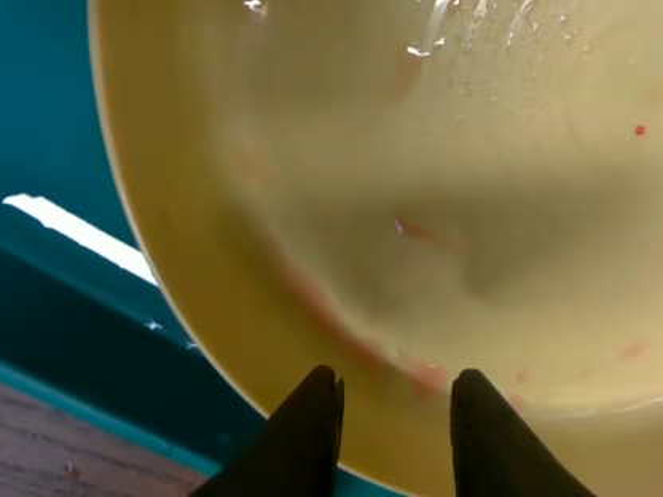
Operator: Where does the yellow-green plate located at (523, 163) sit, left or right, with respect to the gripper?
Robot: right
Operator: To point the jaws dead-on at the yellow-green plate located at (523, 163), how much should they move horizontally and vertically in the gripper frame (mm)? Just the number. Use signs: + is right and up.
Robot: 26, 35
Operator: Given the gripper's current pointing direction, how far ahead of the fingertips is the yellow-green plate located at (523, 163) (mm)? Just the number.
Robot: 29
